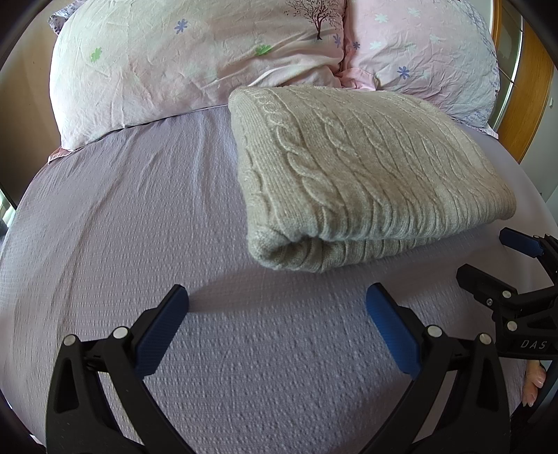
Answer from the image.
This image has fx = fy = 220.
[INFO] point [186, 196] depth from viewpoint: 152mm.
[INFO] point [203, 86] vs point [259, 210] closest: Point [259, 210].
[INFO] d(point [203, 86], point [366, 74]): 253mm.
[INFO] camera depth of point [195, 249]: 126mm.
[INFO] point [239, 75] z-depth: 231mm.
